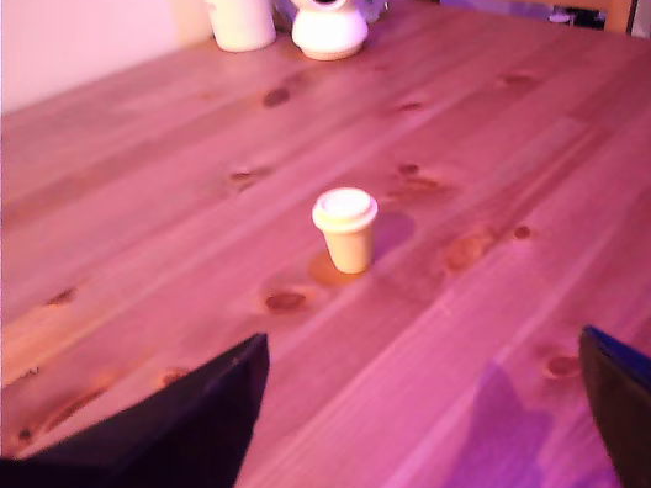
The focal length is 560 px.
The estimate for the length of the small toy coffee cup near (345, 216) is 2 inches.
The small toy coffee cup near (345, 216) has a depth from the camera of 12 inches.
